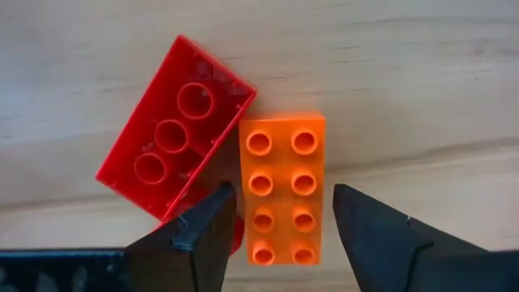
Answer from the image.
**Question:** If a robot used the orange block at pixel (281, 140)'s position as its estimate of where the red block at pixel (193, 105) is, which way would that estimate be off in the image, left or right?
**Answer:** Right

**Question:** In Hebrew reading order, which of the red block at pixel (193, 105) or the orange block at pixel (281, 140) would be read last?
**Answer:** The red block

